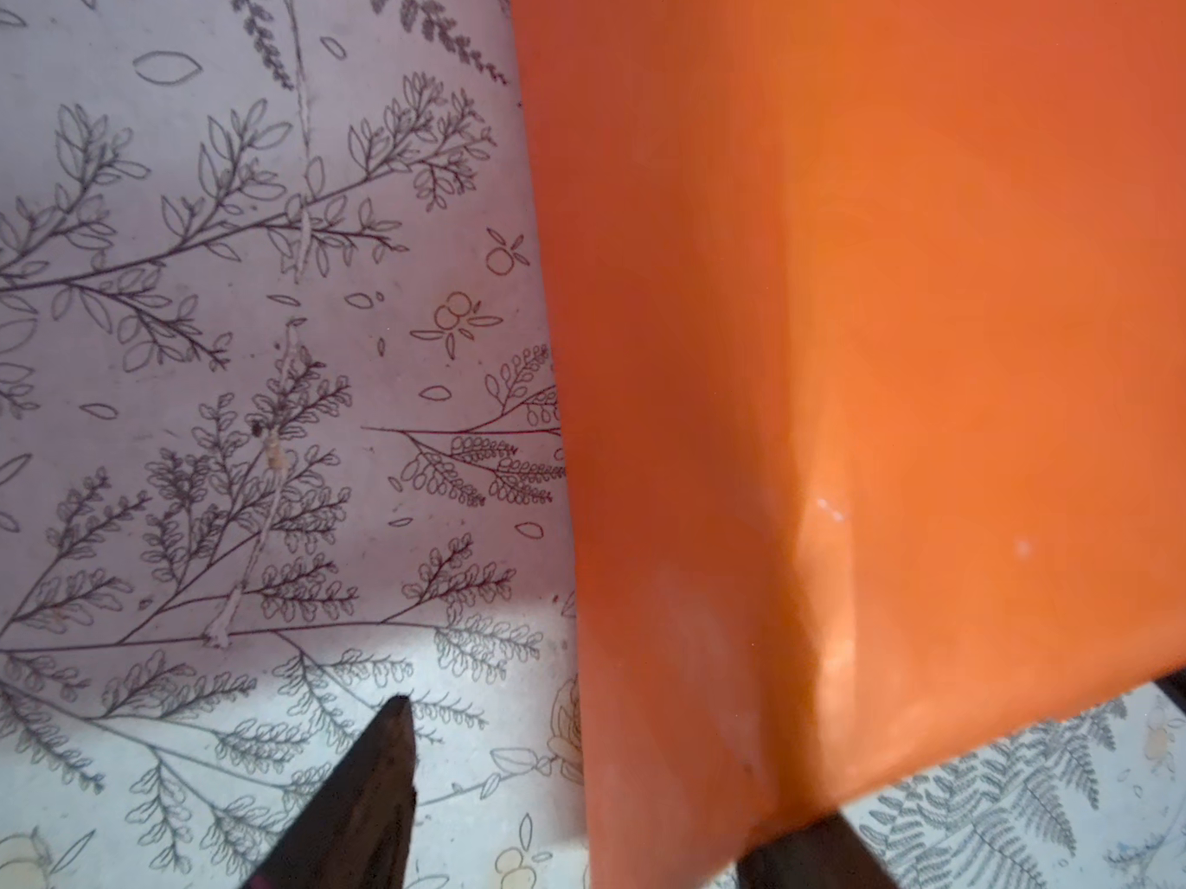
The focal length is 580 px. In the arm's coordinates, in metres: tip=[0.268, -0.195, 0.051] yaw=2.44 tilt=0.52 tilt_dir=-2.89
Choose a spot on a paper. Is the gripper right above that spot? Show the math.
Paper: pixel (934, 302)
Spot straight below the gripper: (506, 618)
Gap right in the image ≈ 0.024 m
Gap up in the image ≈ 0.061 m
Image right, in the arm's axes = (cos(yaw), sin(yaw)) = (cos(2.44), sin(2.44)) = (-0.764, 0.645)
Image up, in the arm's axes = (-sin(yaw), cos(yaw)) = (-0.645, -0.764)
Move = gap right × image right + gap up × image up = 0.024 × (-0.764, 0.645) + 0.061 × (-0.645, -0.764) = (-0.058, -0.031) m
Goal = tip + move = (0.268, -0.195) + (-0.058, -0.031) = (0.210, -0.226) m
Length of the move = √((-0.058)² + (-0.031)²) = 0.066 m
Lined up (within 0.02 m)? 0.066 ≥ 0.02, so no
